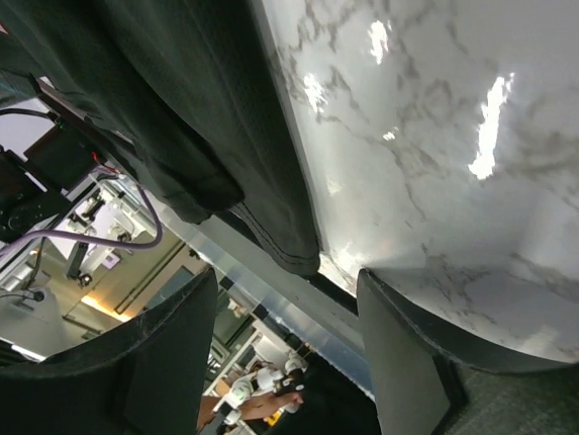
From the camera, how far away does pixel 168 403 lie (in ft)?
0.289

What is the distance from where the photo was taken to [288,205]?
12.4 centimetres

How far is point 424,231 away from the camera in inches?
3.54

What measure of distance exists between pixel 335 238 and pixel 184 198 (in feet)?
0.212

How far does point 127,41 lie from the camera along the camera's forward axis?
110 mm

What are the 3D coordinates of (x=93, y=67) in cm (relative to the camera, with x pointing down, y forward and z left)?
(-4.5, 12.0, 5.9)

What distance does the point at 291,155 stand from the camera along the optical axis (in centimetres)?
10.5

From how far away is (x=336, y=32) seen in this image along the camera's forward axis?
0.059 metres

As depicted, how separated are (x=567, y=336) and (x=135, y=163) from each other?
1.194 ft

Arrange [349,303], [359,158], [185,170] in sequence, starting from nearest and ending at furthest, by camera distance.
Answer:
1. [359,158]
2. [185,170]
3. [349,303]

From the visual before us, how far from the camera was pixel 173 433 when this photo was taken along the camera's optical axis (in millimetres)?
92

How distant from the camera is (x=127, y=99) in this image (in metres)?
0.126

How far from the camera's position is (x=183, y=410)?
0.327ft

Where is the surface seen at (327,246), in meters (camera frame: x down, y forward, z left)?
(0.011, 0.157, -0.015)

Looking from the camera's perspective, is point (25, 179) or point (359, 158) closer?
point (359, 158)

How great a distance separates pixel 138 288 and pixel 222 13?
482.1 cm

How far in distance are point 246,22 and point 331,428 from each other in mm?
950

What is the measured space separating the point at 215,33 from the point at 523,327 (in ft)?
0.311

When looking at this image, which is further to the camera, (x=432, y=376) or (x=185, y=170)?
(x=185, y=170)

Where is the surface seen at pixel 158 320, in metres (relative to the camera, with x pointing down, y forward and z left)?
(0.025, 0.095, 0.032)

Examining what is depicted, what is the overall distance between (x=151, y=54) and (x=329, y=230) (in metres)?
0.077

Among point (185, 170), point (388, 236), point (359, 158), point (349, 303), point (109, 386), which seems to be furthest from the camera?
point (349, 303)
